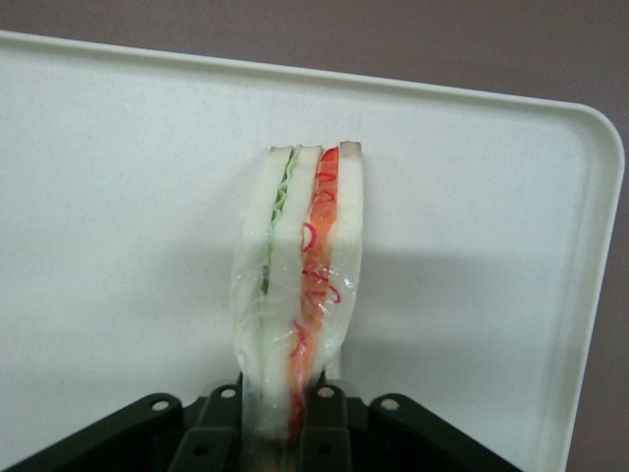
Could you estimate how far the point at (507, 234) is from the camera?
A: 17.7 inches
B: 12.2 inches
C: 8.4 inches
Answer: C
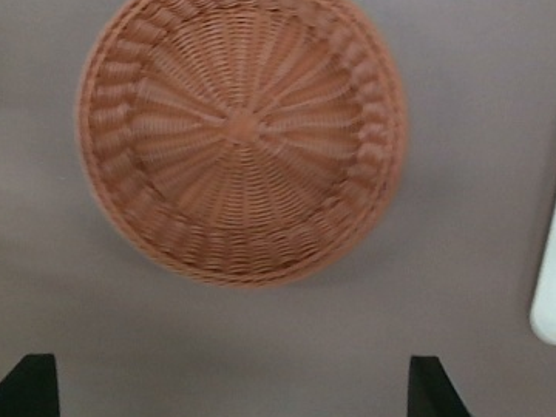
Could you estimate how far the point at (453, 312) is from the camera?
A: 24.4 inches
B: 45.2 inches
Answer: A
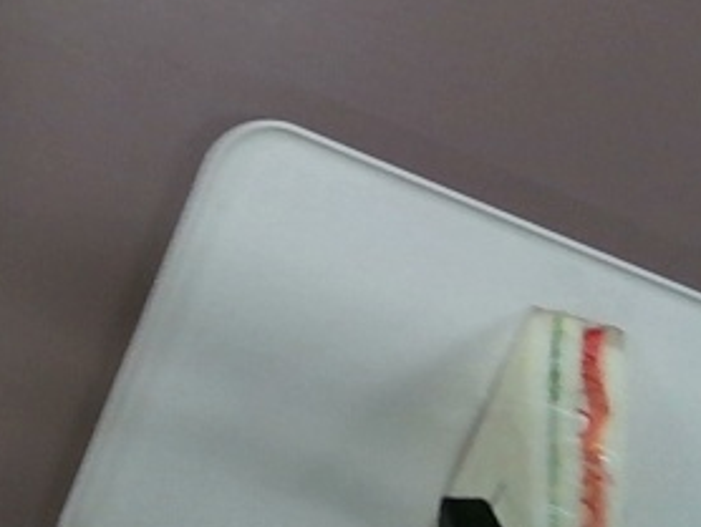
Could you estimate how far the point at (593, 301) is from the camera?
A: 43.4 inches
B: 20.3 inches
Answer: B
